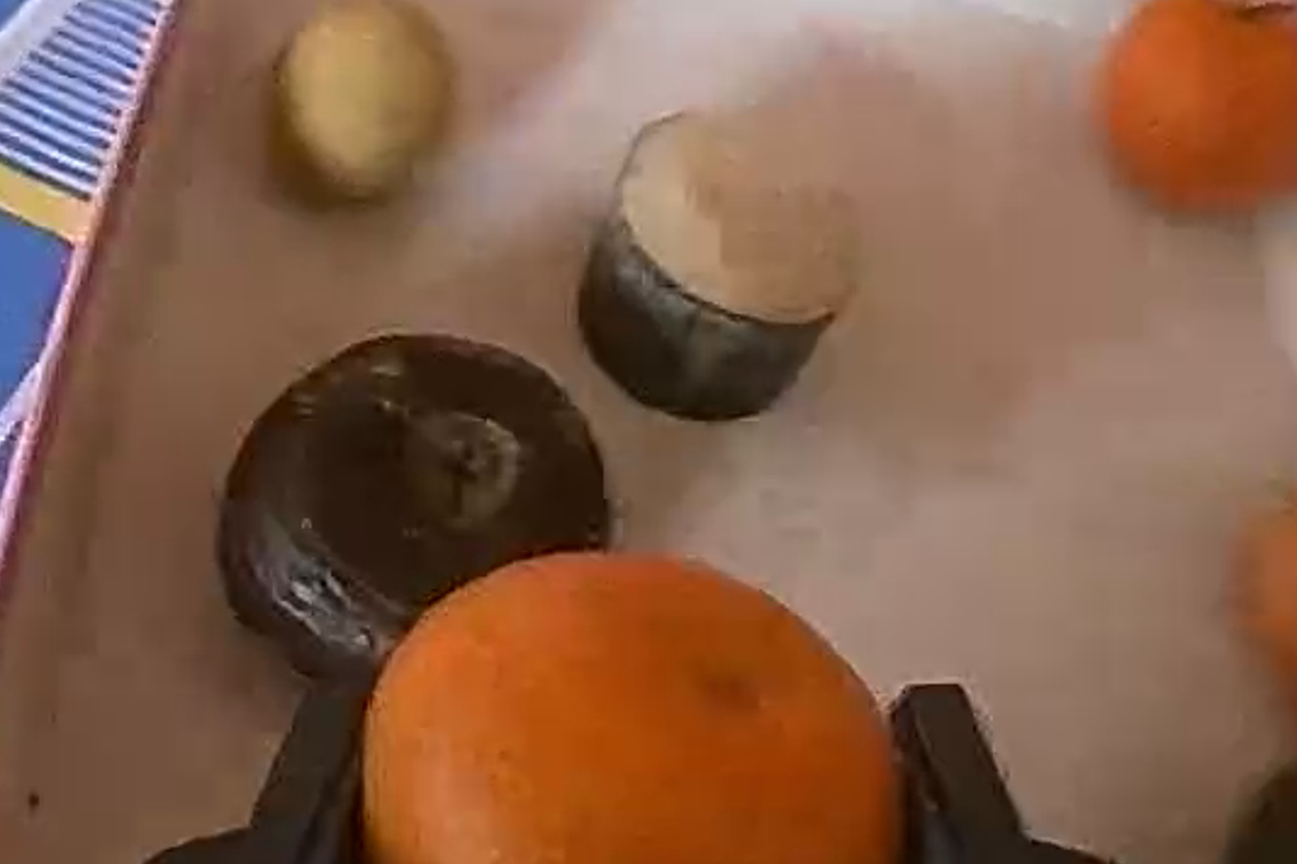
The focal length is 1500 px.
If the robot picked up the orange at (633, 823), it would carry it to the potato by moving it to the left in the frame.
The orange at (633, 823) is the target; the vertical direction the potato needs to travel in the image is down.
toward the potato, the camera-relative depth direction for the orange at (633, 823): farther
